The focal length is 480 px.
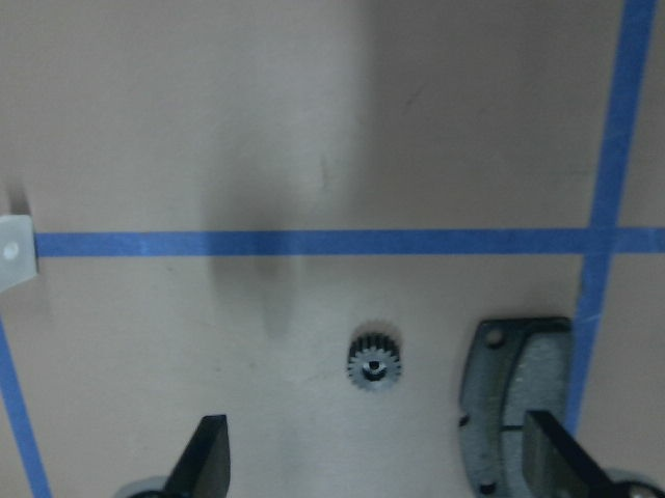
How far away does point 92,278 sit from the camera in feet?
0.68

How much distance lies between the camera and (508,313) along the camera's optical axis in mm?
204

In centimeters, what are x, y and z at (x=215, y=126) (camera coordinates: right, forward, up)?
(-4.6, 18.7, 4.9)

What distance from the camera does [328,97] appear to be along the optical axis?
0.18 metres

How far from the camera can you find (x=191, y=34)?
177 mm

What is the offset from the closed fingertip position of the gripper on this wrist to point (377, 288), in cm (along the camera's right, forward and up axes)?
(0.6, 4.4, 4.1)

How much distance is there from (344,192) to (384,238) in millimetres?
25

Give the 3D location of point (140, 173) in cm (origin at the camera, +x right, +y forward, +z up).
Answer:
(-7.8, 19.3, 3.1)

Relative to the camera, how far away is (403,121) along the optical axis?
0.18 m

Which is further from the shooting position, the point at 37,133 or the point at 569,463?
the point at 37,133

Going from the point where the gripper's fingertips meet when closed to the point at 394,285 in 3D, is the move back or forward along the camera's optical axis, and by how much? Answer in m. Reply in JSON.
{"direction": "forward", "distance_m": 0.043}

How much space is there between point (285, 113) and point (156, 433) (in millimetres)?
160

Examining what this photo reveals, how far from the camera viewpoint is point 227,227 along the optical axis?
199mm

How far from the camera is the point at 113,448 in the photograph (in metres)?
0.23

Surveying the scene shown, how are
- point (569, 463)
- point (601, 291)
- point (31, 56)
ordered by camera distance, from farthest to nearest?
1. point (601, 291)
2. point (31, 56)
3. point (569, 463)

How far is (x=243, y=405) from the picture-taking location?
0.22 metres

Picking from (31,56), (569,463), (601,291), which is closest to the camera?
(569,463)

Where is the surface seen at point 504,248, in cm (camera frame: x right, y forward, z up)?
(6.9, 19.7, 0.1)

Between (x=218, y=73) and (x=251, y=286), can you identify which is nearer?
(x=218, y=73)

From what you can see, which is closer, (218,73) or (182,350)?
(218,73)

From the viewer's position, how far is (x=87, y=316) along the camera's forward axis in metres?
0.21

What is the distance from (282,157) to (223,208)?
0.03 m

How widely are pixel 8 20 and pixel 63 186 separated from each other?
63mm

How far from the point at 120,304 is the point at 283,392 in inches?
3.22

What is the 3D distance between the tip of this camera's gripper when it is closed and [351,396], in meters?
0.06

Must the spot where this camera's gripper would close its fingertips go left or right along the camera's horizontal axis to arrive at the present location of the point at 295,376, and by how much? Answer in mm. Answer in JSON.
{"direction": "left", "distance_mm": 30}
